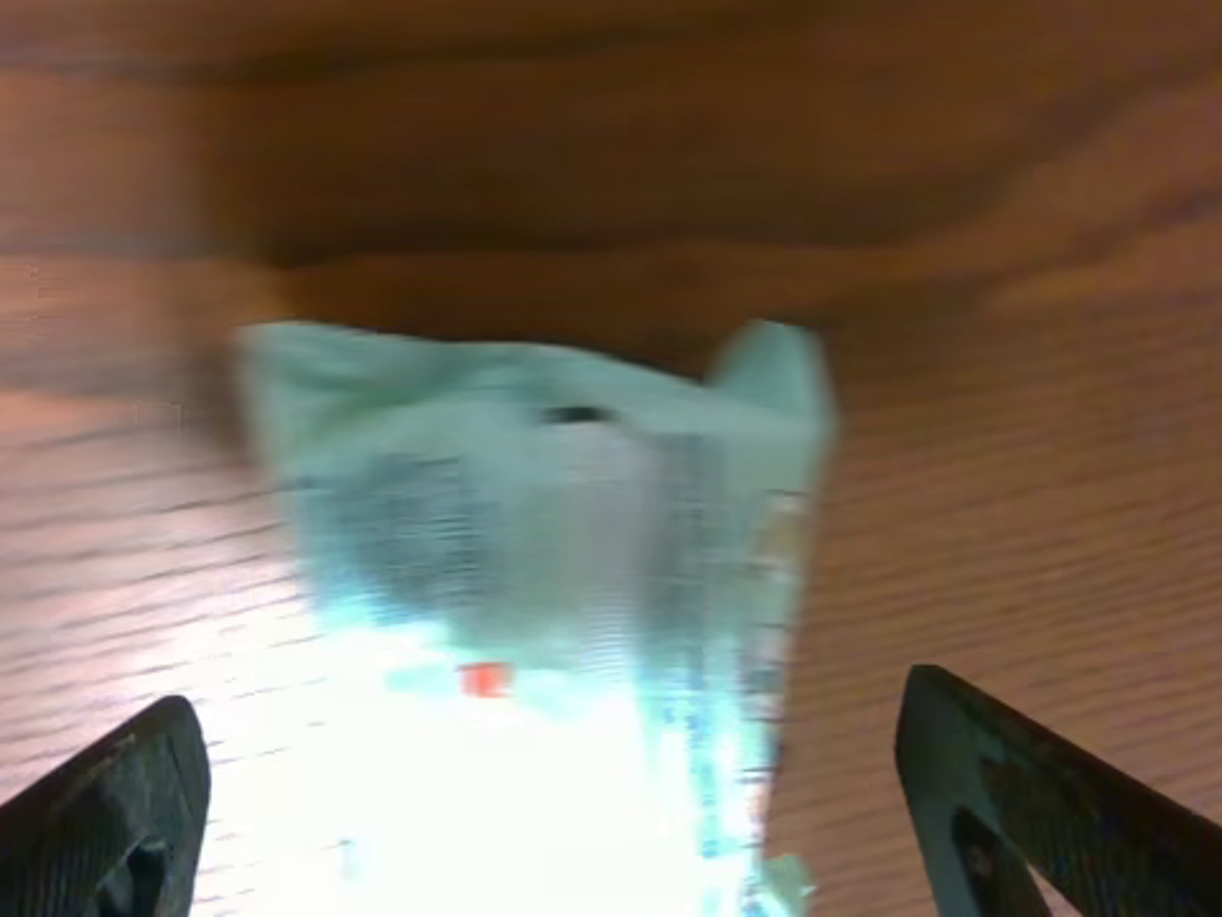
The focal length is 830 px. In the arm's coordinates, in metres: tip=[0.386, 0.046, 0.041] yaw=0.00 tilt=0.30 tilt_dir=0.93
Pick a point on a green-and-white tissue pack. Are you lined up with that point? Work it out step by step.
Green-and-white tissue pack: at (548, 495)
Spot straight below the gripper: (481, 603)
Gap right in the picture ≈ 0.011 m
Gap up in the picture ≈ 0.019 m
Picture right, in the arm's axes = (cos(yaw), sin(yaw)) = (cos(0.00), sin(0.00)) = (1.000, 0.000)
Picture up, in the arm's axes = (-sin(yaw), cos(yaw)) = (0.000, 1.000)
Move = gap right × picture right + gap up × picture up = 0.011 × (1.000, 0.000) + 0.019 × (0.000, 1.000) = (0.011, 0.019) m
Target = tip + move = (0.386, 0.046) + (0.011, 0.019) = (0.397, 0.065) m
Length of the move = √(0.011² + 0.019²) = 0.022 m
Lined up (within 0.02 m)? 0.022 ≥ 0.02, so no
